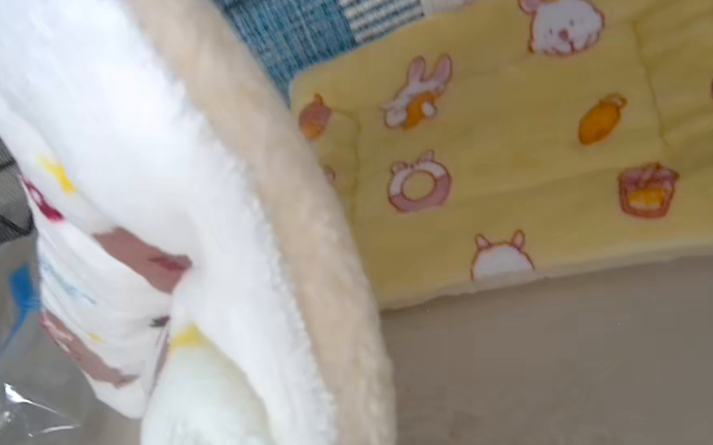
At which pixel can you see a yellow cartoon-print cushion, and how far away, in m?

column 576, row 151, 0.444m

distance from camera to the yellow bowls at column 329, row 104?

I'd need a view that shows the yellow bowls, and this one doesn't.

